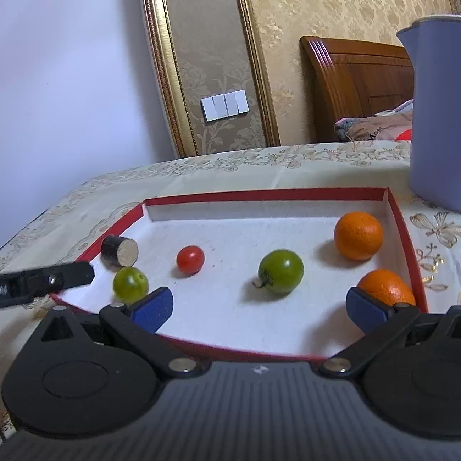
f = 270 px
**Question:** Tell me if the small red tomato would slide into a 10 millimeters opening without touching the sides. Reply YES or NO.
**Answer:** NO

**Question:** Taking depth into account, what's the distance between the small yellow-green round fruit at (130, 282) and the small red tomato at (191, 256) (mm)? Digits only.
**Answer:** 63

